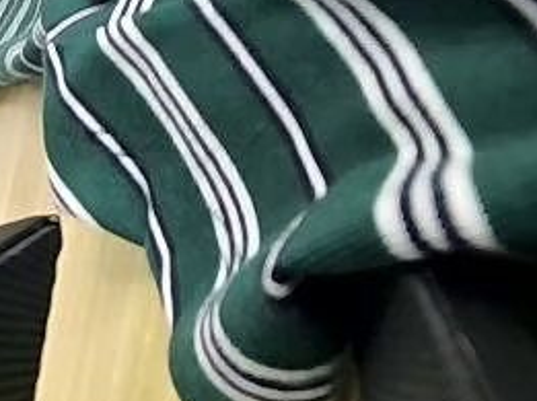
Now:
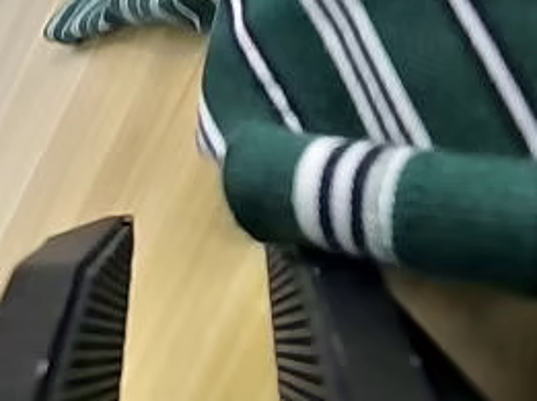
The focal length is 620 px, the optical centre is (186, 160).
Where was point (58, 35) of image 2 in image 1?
out of view
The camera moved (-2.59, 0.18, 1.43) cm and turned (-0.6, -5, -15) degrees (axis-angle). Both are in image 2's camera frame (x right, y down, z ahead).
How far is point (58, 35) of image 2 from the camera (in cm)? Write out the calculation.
Same point in image 1: out of view, so can't triangulate
Depth by eye ≈ 32.6 cm
